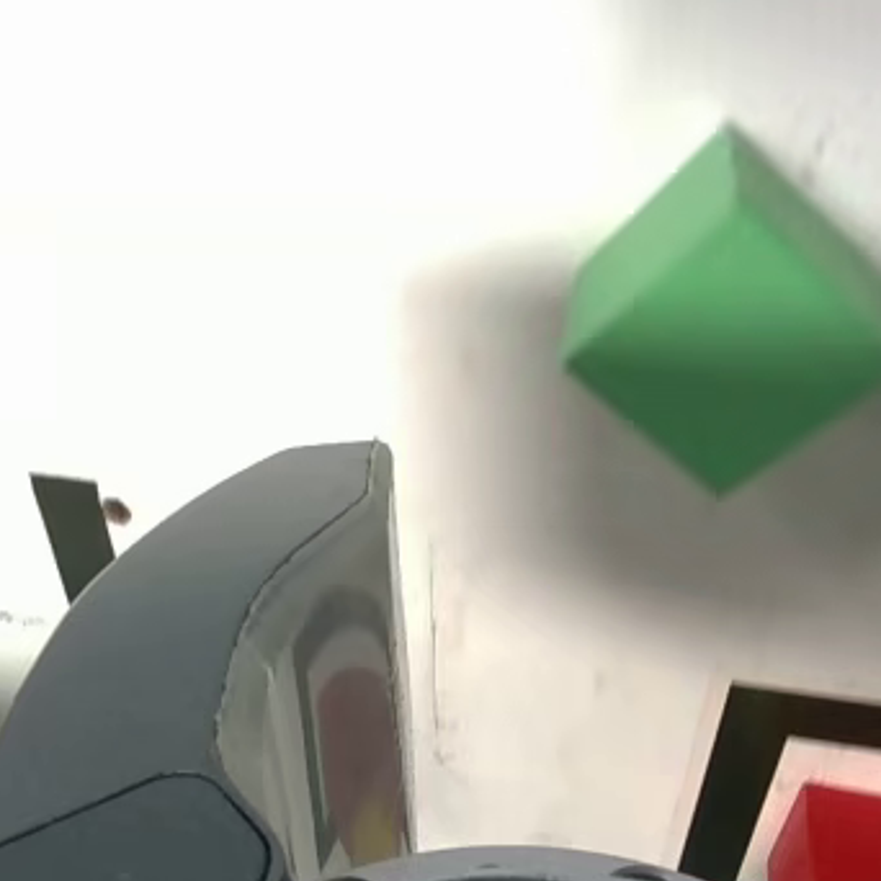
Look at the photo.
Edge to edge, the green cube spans 53 millimetres.
